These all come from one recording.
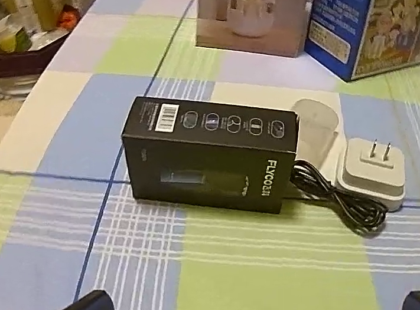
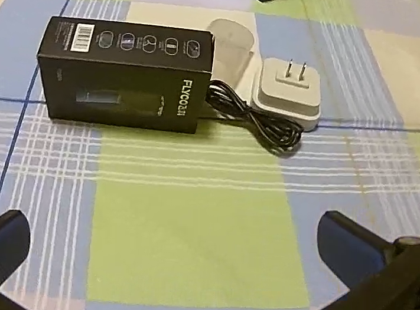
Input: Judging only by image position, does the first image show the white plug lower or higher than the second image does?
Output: lower
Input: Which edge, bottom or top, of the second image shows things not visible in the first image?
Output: bottom
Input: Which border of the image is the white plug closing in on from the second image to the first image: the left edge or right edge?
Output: right edge
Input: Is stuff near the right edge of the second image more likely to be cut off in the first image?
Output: yes
